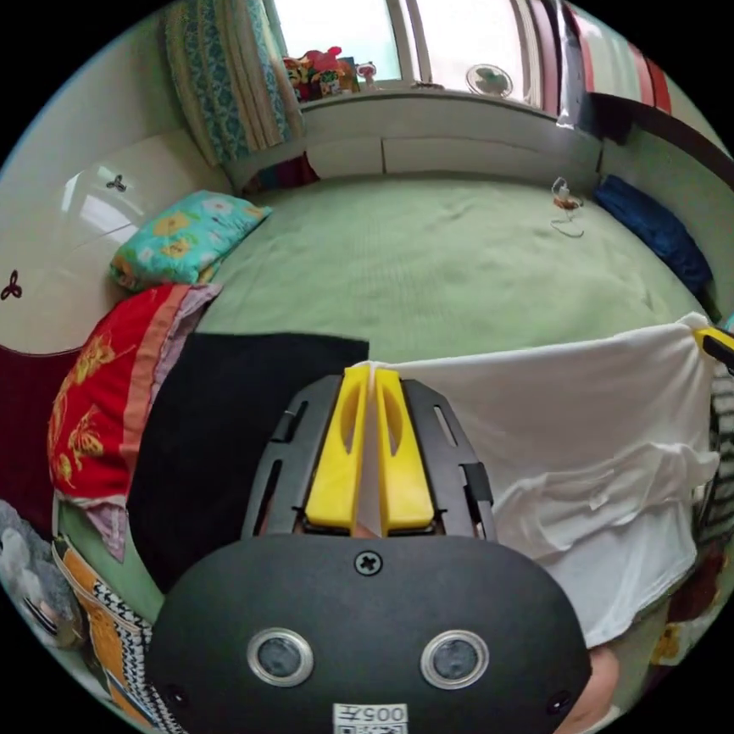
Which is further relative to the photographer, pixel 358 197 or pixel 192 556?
pixel 358 197

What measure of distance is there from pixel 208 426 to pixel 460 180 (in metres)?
1.537

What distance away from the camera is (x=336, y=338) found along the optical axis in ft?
1.325

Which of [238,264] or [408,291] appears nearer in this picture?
[408,291]

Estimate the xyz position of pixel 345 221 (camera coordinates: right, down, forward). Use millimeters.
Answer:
(-81, -530, 782)

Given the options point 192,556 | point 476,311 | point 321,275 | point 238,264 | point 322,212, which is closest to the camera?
point 192,556

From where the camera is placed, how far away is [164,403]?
0.298 meters

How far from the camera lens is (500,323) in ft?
1.329

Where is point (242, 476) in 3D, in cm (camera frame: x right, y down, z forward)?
(-16.3, 13.9, 26.5)

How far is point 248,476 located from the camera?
0.266m

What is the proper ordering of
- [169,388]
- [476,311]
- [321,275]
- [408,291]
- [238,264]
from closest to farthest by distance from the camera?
[169,388] < [476,311] < [408,291] < [321,275] < [238,264]

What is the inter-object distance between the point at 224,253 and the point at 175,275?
241mm

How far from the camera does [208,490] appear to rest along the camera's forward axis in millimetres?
250

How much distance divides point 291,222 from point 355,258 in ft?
1.633

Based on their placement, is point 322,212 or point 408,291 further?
point 322,212

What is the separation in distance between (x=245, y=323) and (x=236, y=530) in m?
0.457

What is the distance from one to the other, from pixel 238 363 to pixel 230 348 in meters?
0.044

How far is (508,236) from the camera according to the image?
0.630 metres

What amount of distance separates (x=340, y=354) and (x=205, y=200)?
107.0cm

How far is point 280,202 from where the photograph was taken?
1.094 meters

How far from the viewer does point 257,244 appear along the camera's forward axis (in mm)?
801

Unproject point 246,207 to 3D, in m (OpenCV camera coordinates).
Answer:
(-0.563, -0.750, 0.894)

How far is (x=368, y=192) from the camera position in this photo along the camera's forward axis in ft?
3.190
